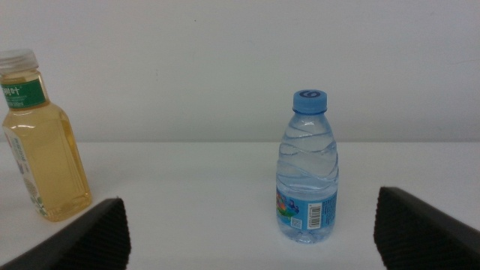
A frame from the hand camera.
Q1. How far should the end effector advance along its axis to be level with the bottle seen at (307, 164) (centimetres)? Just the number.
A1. 20.3

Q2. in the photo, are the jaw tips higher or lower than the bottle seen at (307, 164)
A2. lower

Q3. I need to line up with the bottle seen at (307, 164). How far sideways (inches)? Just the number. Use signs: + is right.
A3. 2.4

